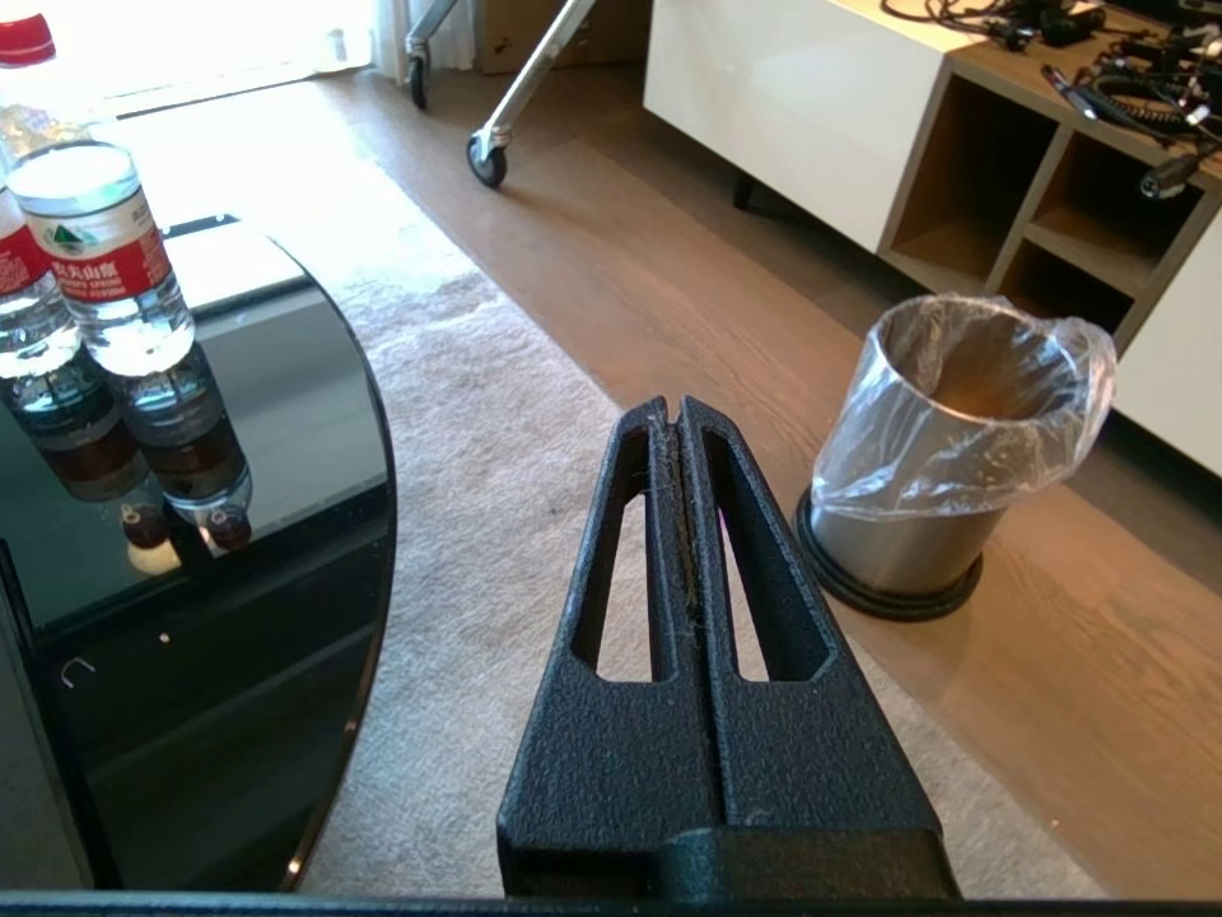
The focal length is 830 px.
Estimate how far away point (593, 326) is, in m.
1.317
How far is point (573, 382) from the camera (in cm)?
121.2
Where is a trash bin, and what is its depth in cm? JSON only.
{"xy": [952, 446], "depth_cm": 75.6}
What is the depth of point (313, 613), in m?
0.418
